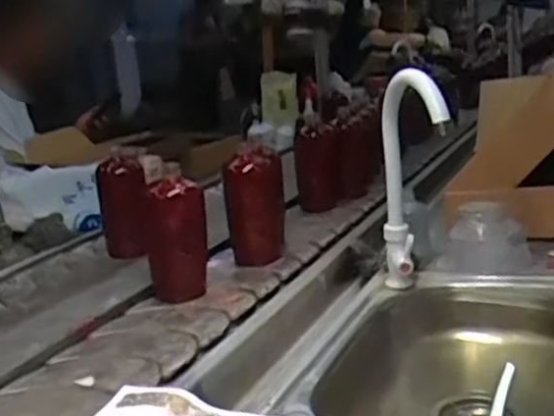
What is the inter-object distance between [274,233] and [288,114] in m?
1.313

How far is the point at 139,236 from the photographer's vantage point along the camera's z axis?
1.287 m

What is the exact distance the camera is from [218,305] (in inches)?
39.17

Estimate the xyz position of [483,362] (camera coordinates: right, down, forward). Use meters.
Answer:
(0.269, 0.200, 0.928)

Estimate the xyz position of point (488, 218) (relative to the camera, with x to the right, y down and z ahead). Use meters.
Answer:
(0.320, 0.016, 1.080)

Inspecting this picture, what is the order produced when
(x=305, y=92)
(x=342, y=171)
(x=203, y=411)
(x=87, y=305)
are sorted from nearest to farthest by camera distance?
(x=203, y=411) < (x=87, y=305) < (x=342, y=171) < (x=305, y=92)

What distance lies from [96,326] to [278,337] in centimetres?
24.3

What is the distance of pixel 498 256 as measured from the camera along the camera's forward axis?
42.42 inches

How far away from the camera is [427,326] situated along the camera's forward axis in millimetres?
1070

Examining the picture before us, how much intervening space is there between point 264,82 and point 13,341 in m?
1.753

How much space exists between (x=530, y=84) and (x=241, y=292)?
0.866m

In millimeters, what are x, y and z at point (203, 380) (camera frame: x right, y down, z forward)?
(-78, 183, 762)

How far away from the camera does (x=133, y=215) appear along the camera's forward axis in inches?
50.25

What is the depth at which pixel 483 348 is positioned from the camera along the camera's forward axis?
924 millimetres

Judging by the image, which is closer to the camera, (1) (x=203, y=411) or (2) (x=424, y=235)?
(1) (x=203, y=411)

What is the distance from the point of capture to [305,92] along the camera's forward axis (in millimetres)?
2726

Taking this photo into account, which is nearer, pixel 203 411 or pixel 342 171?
pixel 203 411

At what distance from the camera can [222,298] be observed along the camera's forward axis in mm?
1014

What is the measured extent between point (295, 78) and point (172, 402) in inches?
74.01

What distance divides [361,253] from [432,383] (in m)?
0.281

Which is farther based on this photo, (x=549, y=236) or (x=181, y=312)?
(x=549, y=236)

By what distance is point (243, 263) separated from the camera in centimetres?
119.5

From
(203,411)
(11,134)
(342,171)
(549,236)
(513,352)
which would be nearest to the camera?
(203,411)
